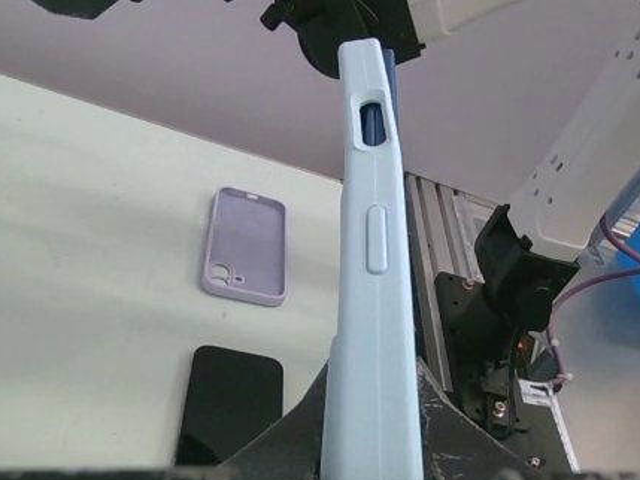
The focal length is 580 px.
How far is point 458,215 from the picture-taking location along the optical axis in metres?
0.771

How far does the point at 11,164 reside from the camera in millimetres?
564

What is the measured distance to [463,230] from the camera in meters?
0.744

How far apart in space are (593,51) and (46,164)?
0.626 metres

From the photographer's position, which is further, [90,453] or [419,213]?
[419,213]

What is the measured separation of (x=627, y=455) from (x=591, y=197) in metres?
0.271

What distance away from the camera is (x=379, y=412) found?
0.082 m

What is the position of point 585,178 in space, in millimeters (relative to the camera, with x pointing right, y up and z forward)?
(200, 47, 423)

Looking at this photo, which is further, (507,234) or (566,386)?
(566,386)

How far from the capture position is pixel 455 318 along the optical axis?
0.572 meters

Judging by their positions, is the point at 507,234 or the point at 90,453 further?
the point at 507,234

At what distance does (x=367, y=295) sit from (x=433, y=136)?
2.359 ft

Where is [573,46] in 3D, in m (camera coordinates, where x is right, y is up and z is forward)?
(0.313, 0.238, 0.707)

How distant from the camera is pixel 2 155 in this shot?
57.0 centimetres

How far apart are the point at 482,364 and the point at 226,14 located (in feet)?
1.587

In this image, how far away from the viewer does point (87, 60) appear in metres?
0.733

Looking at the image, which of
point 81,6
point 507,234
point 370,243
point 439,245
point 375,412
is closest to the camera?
point 375,412

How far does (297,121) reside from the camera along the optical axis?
30.44 inches

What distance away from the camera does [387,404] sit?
0.270 feet

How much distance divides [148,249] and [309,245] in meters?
0.164

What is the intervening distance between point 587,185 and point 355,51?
0.330 meters

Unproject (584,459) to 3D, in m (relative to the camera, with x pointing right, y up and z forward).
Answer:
(0.243, -0.202, 0.498)

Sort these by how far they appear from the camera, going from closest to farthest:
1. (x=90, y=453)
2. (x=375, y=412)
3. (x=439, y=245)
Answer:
(x=375, y=412) < (x=90, y=453) < (x=439, y=245)
